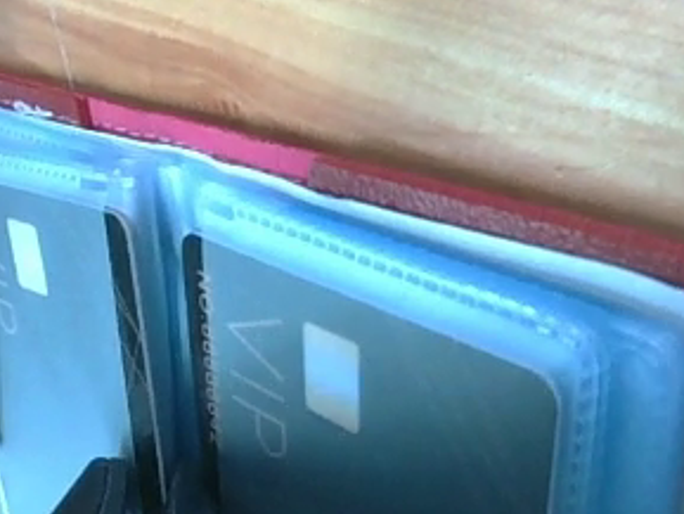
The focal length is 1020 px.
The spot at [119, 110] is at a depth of 13.8 cm.
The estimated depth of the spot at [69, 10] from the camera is 14.1 cm.
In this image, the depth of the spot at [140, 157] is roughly 12.8 cm.
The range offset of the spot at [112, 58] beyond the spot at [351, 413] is 2.5 cm.
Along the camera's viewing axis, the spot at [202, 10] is 12.3 cm out.
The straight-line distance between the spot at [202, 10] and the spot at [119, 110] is 2.2 cm.
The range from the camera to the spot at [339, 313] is 11.1 cm.
